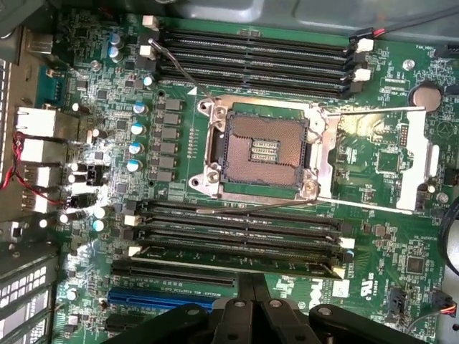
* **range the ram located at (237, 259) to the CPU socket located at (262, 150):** 79 mm
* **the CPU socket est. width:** 58 mm
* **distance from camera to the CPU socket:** 207 mm
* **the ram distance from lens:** 195 mm
